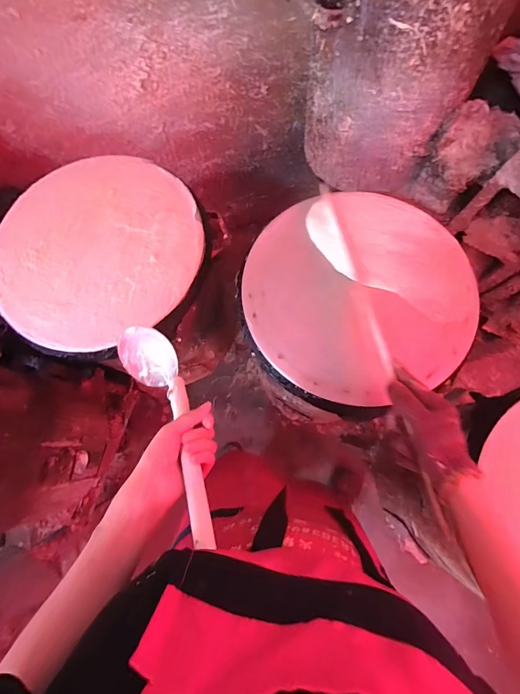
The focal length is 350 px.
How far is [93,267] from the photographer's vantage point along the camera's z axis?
0.581 m

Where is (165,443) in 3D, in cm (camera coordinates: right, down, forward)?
(-10.7, 10.8, 40.3)

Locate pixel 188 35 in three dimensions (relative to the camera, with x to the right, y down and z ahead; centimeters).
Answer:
(-17.1, -74.2, 79.4)

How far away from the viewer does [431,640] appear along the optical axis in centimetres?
28.2

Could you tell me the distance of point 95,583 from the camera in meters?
0.337

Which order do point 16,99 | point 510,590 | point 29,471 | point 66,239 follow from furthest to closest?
point 16,99 → point 29,471 → point 66,239 → point 510,590

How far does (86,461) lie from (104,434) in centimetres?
13.0

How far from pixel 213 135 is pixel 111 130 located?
301mm

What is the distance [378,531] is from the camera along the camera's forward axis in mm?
1150

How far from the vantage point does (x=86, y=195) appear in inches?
24.70

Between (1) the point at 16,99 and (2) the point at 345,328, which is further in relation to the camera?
(1) the point at 16,99

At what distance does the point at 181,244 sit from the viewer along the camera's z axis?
0.589 metres

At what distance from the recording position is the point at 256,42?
85.4 centimetres

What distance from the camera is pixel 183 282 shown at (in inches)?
22.71

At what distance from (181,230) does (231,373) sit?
0.783m

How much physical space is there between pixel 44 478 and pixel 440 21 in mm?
1106

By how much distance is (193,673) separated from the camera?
207 millimetres

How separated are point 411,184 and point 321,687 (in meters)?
0.975

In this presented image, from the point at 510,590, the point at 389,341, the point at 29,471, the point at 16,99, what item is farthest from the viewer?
the point at 16,99

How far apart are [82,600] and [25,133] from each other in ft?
3.556

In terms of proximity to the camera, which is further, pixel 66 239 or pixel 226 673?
pixel 66 239

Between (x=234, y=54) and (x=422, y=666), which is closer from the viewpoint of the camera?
(x=422, y=666)

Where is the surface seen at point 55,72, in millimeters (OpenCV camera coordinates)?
(-491, -661, 802)
